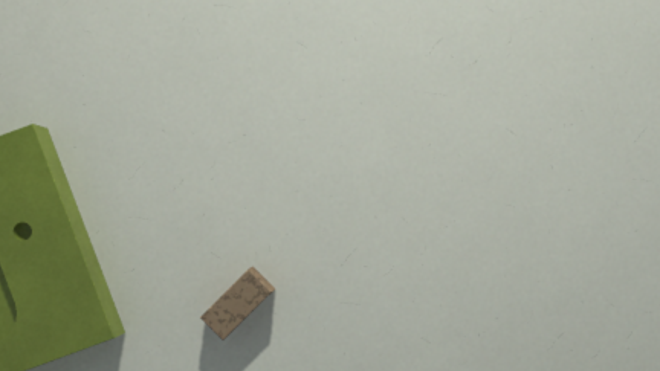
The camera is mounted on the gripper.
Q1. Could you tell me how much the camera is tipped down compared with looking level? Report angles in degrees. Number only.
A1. 86

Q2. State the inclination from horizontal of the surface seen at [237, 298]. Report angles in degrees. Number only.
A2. 0

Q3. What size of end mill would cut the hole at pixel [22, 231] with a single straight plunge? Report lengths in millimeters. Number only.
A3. 13

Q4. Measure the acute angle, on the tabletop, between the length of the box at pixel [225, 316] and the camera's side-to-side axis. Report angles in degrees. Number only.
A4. 45

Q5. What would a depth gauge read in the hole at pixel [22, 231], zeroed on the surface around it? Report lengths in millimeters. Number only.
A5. 8

